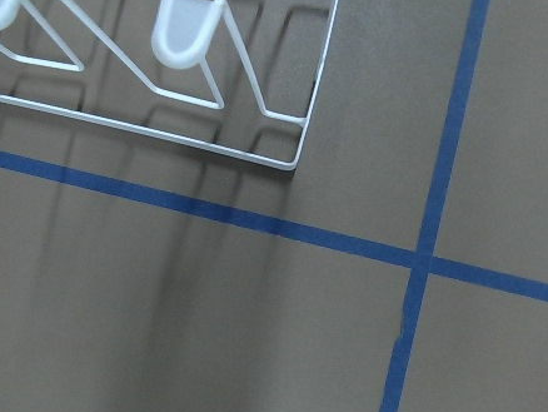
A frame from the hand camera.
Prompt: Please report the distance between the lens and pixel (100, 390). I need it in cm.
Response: 32.9 cm.

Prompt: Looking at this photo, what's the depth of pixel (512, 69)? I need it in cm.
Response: 35.0 cm.

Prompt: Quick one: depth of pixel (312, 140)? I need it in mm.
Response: 345 mm.

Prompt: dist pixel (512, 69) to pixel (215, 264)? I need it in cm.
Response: 20.8 cm.

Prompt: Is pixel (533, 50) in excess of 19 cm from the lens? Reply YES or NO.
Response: YES.

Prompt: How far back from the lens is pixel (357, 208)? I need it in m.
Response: 0.341 m.

